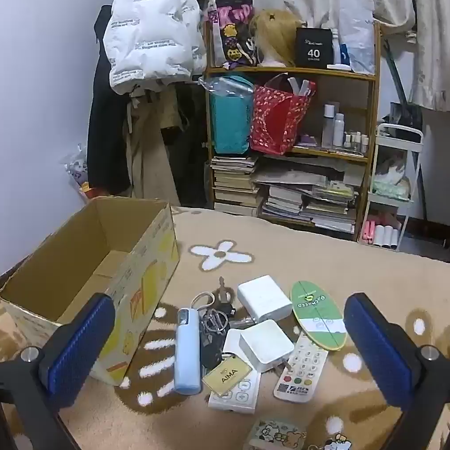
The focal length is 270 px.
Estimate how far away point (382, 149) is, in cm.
101.8
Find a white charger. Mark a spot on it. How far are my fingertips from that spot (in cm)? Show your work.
Where the fingertips would meet: pixel (232, 291), depth ≈ 12.9 cm
White charger: pixel (264, 299), depth ≈ 34.3 cm
Ahead = object depth − fingertip depth = 34.3 − 12.9 = 21.4 cm
Right of the fingertips ≈ 4.3 cm
Down from the fingertips ≈ 7.1 cm
Straight-line distance = √(ahead² + right² + down²) = √(21.4² + 4.3² + 7.1²) = 23.0 cm
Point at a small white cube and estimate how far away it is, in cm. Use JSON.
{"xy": [266, 345], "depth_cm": 27.3}
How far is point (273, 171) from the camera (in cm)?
117.8
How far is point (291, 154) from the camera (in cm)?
110.0
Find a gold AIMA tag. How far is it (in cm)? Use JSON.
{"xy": [226, 374], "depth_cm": 25.9}
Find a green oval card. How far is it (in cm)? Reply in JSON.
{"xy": [317, 321], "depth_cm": 30.9}
